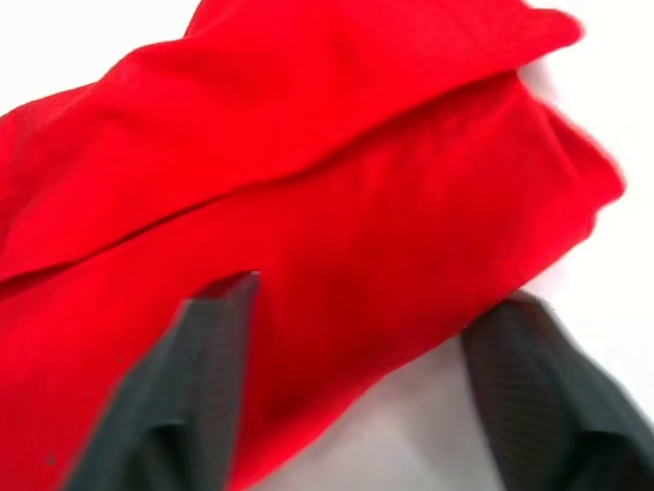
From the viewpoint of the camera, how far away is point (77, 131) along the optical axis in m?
0.124

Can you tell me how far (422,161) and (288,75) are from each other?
1.74 inches

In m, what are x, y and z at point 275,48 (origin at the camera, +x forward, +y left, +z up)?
(0.110, 0.014, 0.052)

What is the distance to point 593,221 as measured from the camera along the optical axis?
0.079 meters

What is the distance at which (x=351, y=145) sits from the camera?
102mm

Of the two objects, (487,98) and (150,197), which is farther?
(150,197)

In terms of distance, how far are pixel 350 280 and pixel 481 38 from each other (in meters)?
0.061

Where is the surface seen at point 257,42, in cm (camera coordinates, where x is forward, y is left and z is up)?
(11.1, 1.9, 5.4)

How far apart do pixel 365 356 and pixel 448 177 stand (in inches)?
1.61

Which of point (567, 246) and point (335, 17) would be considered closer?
point (567, 246)

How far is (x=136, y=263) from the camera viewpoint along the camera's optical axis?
0.113 m

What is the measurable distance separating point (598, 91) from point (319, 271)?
0.267 feet

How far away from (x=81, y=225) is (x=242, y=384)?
0.240 feet

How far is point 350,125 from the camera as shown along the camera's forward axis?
100 mm

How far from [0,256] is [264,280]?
8.3 cm

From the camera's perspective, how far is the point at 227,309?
7.5 centimetres

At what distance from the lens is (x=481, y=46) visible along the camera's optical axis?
0.297 ft

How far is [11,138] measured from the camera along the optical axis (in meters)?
0.135

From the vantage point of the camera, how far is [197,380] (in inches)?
2.43

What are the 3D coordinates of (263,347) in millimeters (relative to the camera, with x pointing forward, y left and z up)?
(92, 14, -22)

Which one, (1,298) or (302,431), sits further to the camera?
(1,298)
